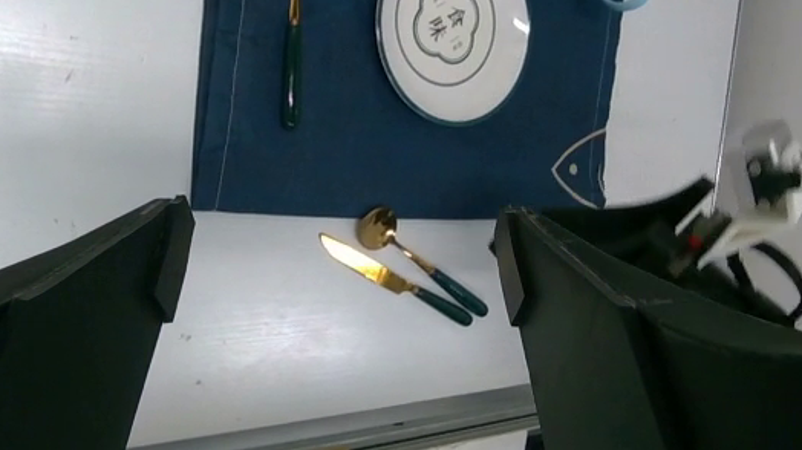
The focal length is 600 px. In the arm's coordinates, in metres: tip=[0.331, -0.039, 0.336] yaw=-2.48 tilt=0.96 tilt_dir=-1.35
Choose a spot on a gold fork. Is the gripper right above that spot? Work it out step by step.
Gold fork: at (293, 5)
Where the gripper would land: (119, 152)
Error right in the image ~ 0.130 m
Error up in the image ~ 0.114 m
Image right, in the arm's axes = (cos(yaw), sin(yaw)) = (cos(-2.48), sin(-2.48)) = (-0.789, -0.614)
Image up, in the arm's axes = (-sin(yaw), cos(yaw)) = (0.614, -0.789)
Move = error right * image right + error up * image up = 0.130 * (-0.789, -0.614) + 0.114 * (0.614, -0.789) = (-0.033, -0.170) m
Target = tip + move = (0.331, -0.039) + (-0.033, -0.170) = (0.298, -0.209) m
Distance to move = sqrt((-0.033)**2 + (-0.170)**2) = 0.173 m
Lined up (within 0.02 m)? 0.173 >= 0.02, so no
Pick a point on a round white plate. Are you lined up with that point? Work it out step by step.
Round white plate: at (453, 25)
Where the gripper would land: (119, 152)
Error right in the image ~ 0.293 m
Error up in the image ~ 0.113 m
Image right, in the arm's axes = (cos(yaw), sin(yaw)) = (cos(-2.48), sin(-2.48)) = (-0.789, -0.614)
Image up, in the arm's axes = (-sin(yaw), cos(yaw)) = (0.614, -0.789)
Move = error right * image right + error up * image up = 0.293 * (-0.789, -0.614) + 0.113 * (0.614, -0.789) = (-0.162, -0.269) m
Target = tip + move = (0.331, -0.039) + (-0.162, -0.269) = (0.169, -0.308) m
Distance to move = sqrt((-0.162)**2 + (-0.269)**2) = 0.314 m
Lined up (within 0.02 m)? 0.314 >= 0.02, so no
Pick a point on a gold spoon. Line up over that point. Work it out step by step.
Gold spoon: at (429, 268)
Where the gripper would land: (119, 152)
Error right in the image ~ 0.276 m
Error up in the image ~ -0.117 m
Image right, in the arm's axes = (cos(yaw), sin(yaw)) = (cos(-2.48), sin(-2.48)) = (-0.789, -0.614)
Image up, in the arm's axes = (-sin(yaw), cos(yaw)) = (0.614, -0.789)
Move = error right * image right + error up * image up = 0.276 * (-0.789, -0.614) + (-0.117) * (0.614, -0.789) = (-0.290, -0.077) m
Target = tip + move = (0.331, -0.039) + (-0.290, -0.077) = (0.041, -0.116) m
Distance to move = sqrt((-0.290)**2 + (-0.077)**2) = 0.300 m
Lined up already (within 0.02 m)? 0.300 >= 0.02, so no
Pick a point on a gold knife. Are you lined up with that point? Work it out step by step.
Gold knife: at (394, 279)
Where the gripper would land: (119, 152)
Error right in the image ~ 0.237 m
Error up in the image ~ -0.122 m
Image right, in the arm's axes = (cos(yaw), sin(yaw)) = (cos(-2.48), sin(-2.48)) = (-0.789, -0.614)
Image up, in the arm's axes = (-sin(yaw), cos(yaw)) = (0.614, -0.789)
Move = error right * image right + error up * image up = 0.237 * (-0.789, -0.614) + (-0.122) * (0.614, -0.789) = (-0.262, -0.049) m
Target = tip + move = (0.331, -0.039) + (-0.262, -0.049) = (0.069, -0.088) m
Distance to move = sqrt((-0.262)**2 + (-0.049)**2) = 0.267 m
Lined up (within 0.02 m)? 0.267 >= 0.02, so no
